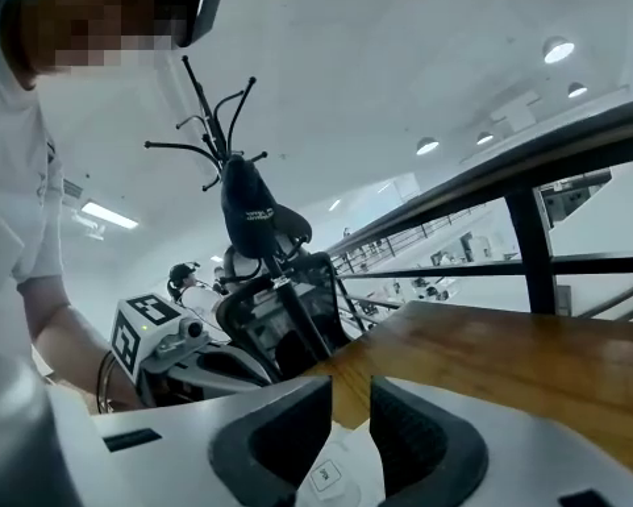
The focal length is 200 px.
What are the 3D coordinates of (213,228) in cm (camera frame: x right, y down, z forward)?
(-222.8, -56.9, 423.2)

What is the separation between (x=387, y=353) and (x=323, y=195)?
435.8 cm

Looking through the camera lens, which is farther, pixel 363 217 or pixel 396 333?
pixel 363 217

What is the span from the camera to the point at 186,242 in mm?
4014

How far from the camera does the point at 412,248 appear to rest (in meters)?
5.085

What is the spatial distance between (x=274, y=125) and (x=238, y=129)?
2.124ft

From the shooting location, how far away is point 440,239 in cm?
505.9

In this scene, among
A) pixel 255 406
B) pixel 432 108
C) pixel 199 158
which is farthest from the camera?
pixel 432 108

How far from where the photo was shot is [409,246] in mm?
5114

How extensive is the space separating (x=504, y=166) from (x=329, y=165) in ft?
14.397

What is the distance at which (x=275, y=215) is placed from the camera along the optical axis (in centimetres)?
52.7

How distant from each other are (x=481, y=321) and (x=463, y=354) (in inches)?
3.91

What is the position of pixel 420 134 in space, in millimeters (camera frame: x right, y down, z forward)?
(2579, -3192, 4470)

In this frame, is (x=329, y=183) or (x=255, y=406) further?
(x=329, y=183)

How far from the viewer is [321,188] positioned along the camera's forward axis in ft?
14.477

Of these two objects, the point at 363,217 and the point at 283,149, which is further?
the point at 363,217

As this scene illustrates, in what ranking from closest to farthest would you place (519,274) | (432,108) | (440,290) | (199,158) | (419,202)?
(519,274)
(419,202)
(199,158)
(432,108)
(440,290)

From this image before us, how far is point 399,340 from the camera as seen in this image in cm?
40.7

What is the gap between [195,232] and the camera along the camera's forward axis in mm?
4066

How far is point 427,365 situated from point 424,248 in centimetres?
551.5

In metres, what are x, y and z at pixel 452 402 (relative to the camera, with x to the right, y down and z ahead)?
(0.055, 0.061, 0.057)

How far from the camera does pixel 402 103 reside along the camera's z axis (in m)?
3.603

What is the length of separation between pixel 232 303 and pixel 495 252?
22.891ft
